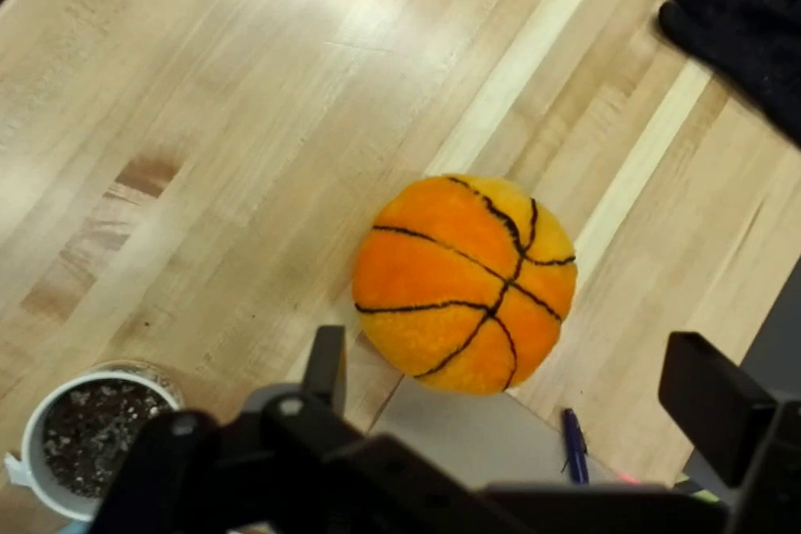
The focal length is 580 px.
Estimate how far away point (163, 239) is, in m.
0.366
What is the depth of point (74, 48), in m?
0.348
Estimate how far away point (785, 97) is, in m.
0.485
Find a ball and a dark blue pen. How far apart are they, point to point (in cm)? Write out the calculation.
Ball: at (465, 286), depth ≈ 31.5 cm
Dark blue pen: at (575, 449), depth ≈ 44.1 cm
Gap in the image plane ≈ 15.8 cm
Depth gap = 44.1 - 31.5 = 12.6 cm
Straight-line distance = √(gap in the image plane² + depth gap²) = √(15.8² + 12.6²) = 20.2 cm
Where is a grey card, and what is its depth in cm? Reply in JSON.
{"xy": [455, 433], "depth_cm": 42.1}
